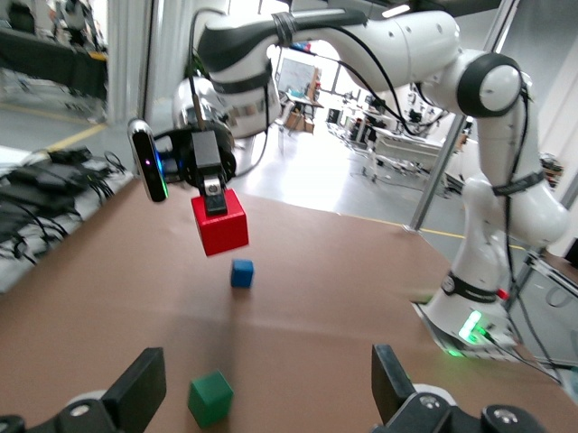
Out of the green cube located at [210, 397] and point [558, 402], which one is the farther away? Answer in a sentence.
Of the green cube located at [210, 397] and point [558, 402], the camera is farther from point [558, 402].
Out of the held red block located at [221, 226] and the blue cube located at [241, 271], which one is the farther away? Answer in a sentence.
Of the held red block located at [221, 226] and the blue cube located at [241, 271], the camera is farther from the blue cube.
Out of point [253, 227] and point [223, 225], which one is the farther away? Answer in a sentence.
Of point [253, 227] and point [223, 225], the camera is farther from point [253, 227].
Out of point [405, 248] and point [104, 208], which one is the farther away? Answer in a sentence.
Of point [405, 248] and point [104, 208], the camera is farther from point [405, 248].
Could you estimate how far point [51, 178] is from the camera (millimetres)? Tell me briefly.
The distance between the lens and point [51, 178] is 1065 millimetres.
